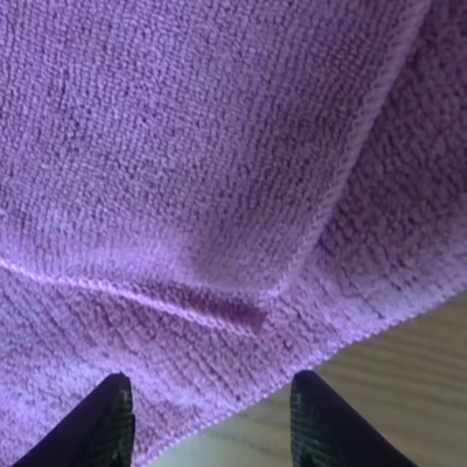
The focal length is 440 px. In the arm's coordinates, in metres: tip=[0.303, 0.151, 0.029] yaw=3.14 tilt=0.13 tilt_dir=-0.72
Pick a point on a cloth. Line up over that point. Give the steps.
Cloth: at (160, 191)
Spot straight below the gripper: (217, 325)
Offset right in the image ≈ -0.015 m
Offset up in the image ≈ 0.040 m
Image right, in the arm's axes = (cos(yaw), sin(yaw)) = (cos(3.14), sin(3.14)) = (-1.000, 0.002)
Image up, in the arm's axes = (-sin(yaw), cos(yaw)) = (-0.002, -1.000)
Move = offset right * image right + offset up * image up = -0.015 * (-1.000, 0.002) + 0.040 * (-0.002, -1.000) = (0.015, -0.040) m
Goal = tip + move = (0.303, 0.151) + (0.015, -0.040) = (0.318, 0.111) m
Distance to move = sqrt(0.015^2 + (-0.040)^2) = 0.043 m
Already lined up (within 0.02 m)? 0.043 >= 0.02, so no
